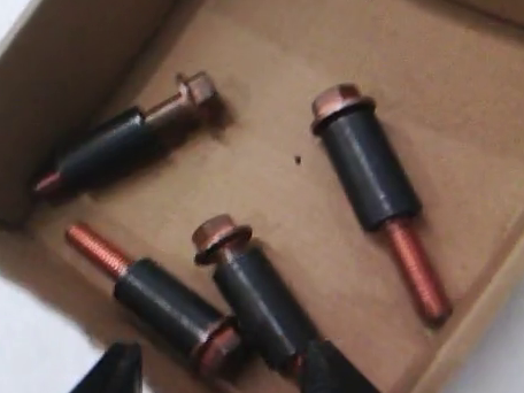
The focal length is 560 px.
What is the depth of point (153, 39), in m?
0.202
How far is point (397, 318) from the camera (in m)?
0.163
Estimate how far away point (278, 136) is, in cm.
18.3
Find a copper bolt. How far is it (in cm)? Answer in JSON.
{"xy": [423, 280], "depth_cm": 15.3}
